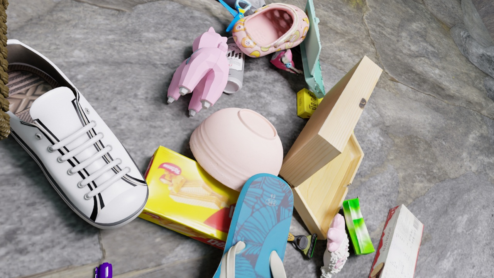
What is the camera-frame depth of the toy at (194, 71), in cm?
56.6
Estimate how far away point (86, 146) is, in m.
0.348
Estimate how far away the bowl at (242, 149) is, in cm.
53.4
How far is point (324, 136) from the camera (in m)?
0.583
